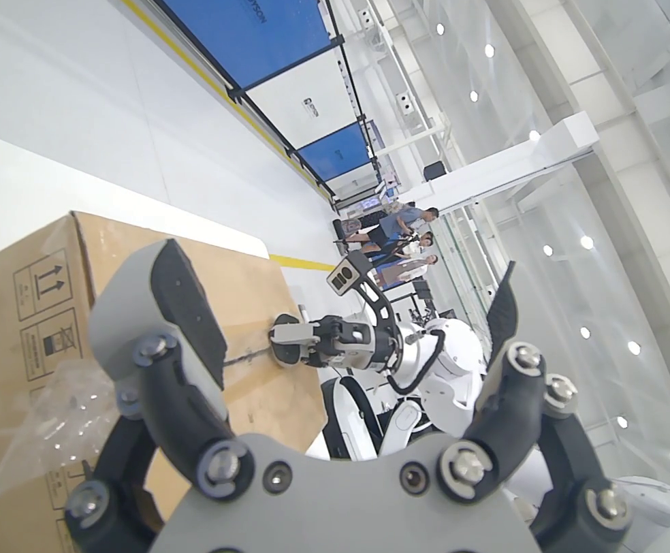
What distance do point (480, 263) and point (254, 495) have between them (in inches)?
260.90

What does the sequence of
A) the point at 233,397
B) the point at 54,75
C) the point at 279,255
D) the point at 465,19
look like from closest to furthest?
the point at 233,397
the point at 54,75
the point at 279,255
the point at 465,19

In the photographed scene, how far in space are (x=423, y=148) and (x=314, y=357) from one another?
649.8 centimetres

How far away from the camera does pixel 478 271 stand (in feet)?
19.900

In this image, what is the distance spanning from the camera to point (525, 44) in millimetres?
4214

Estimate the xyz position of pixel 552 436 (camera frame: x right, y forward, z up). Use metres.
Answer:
(0.052, 0.077, -0.039)

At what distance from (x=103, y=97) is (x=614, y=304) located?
21.674 ft

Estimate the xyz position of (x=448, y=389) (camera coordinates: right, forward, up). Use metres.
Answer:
(0.147, 0.427, -0.147)

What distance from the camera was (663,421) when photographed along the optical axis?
4.576 meters

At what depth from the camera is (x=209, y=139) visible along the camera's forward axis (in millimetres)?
2222

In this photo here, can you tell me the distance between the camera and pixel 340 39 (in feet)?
8.772

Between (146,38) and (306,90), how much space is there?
1.648 metres

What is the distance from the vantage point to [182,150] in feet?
6.110

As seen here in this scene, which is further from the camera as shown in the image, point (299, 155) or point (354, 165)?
point (354, 165)

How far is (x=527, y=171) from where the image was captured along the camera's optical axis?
14.234 feet

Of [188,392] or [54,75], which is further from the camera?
[54,75]

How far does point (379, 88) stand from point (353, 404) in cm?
560.1

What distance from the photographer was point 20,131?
985mm

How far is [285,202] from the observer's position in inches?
134.85

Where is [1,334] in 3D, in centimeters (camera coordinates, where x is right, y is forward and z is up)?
(-21.6, 20.8, -3.8)

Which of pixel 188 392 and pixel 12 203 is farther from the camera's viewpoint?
pixel 12 203

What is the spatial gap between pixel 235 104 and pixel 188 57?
0.688 meters

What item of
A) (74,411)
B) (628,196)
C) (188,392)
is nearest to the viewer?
(188,392)
